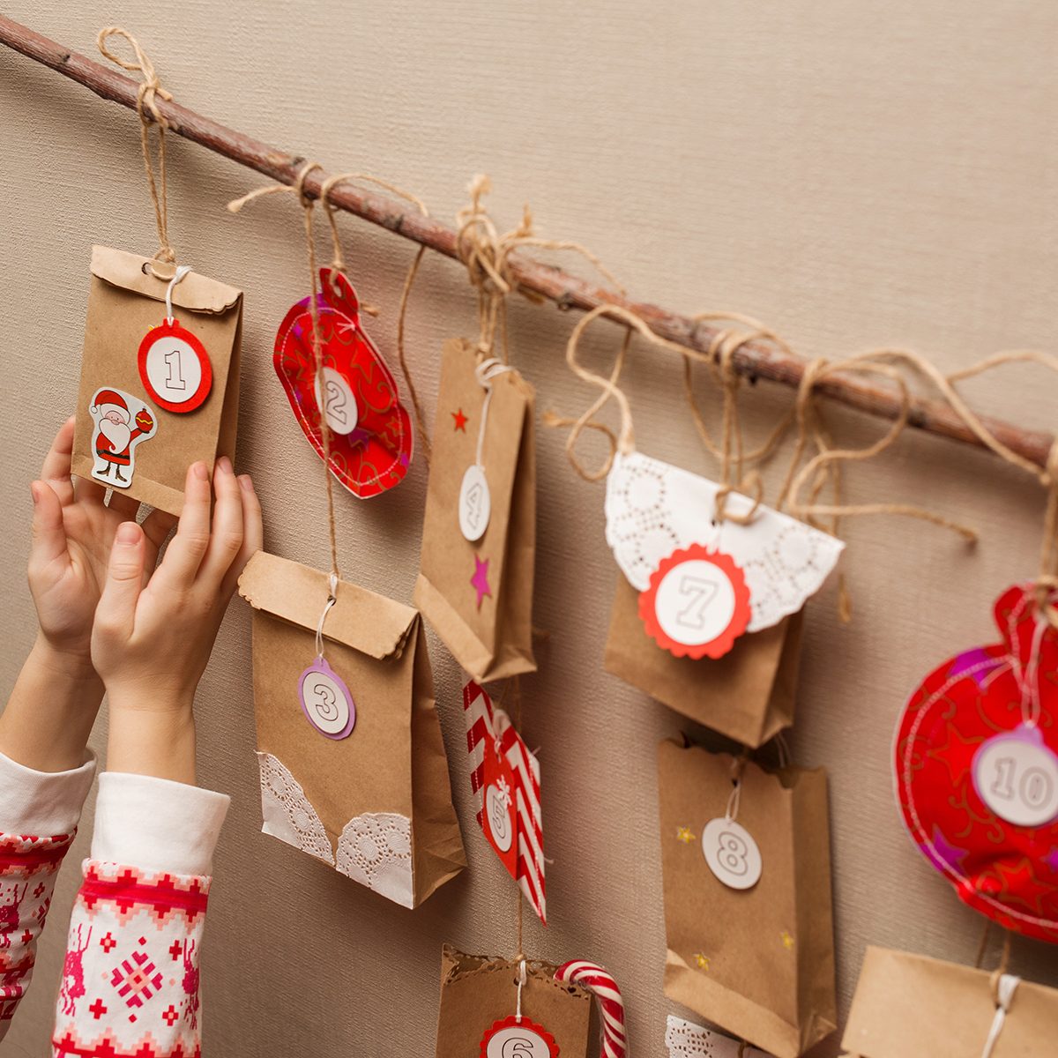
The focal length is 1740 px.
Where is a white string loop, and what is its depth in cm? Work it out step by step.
Position in the image: (486, 384)
Endpoints: (477, 465), (492, 356)
Size in pixels = √((492 − 477)² + (465 − 356)²) = 110 px
Actual size ≈ 5.8 cm
Depth = focal length × actual size / size in pixels = 1740 × 5.8 / 110 = 91.7 cm
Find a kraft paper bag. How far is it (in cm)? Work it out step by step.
Position in the image: (385, 741)
Endpoints: (290, 561), (411, 906)
Size in pixels = √((411 − 290)² + (906 − 561)²) = 366 px
Actual size ≈ 22.5 cm
Depth = focal length × actual size / size in pixels = 1740 × 22.5 / 366 = 107.0 cm
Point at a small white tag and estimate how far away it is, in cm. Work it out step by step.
Position in the image: (695, 602)
Endpoints: (681, 642), (708, 562)
Size in pixels = √((708 − 681)² + (642 − 562)²) = 84 px
Actual size ≈ 4.1 cm
Depth = focal length × actual size / size in pixels = 1740 × 4.1 / 84 = 84.9 cm
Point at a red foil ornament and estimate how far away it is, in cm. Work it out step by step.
Position in the image: (346, 391)
Endpoints: (321, 270), (382, 492)
Size in pixels = √((382 − 321)² + (492 − 270)²) = 230 px
Actual size ≈ 13.6 cm
Depth = focal length × actual size / size in pixels = 1740 × 13.6 / 230 = 102.9 cm
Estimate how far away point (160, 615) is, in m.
1.098
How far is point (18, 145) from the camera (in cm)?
119.7
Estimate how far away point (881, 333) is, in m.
0.841
